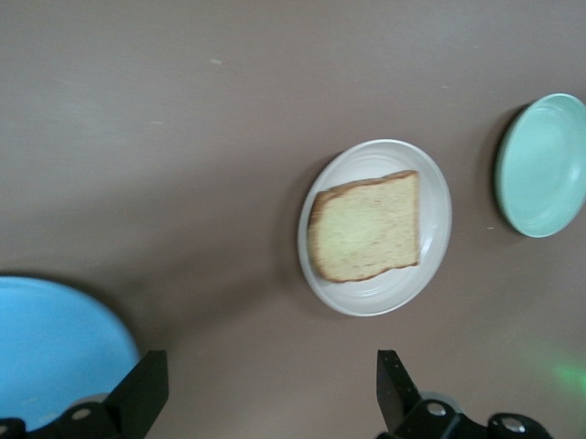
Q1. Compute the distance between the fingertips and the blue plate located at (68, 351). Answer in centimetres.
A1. 23.5

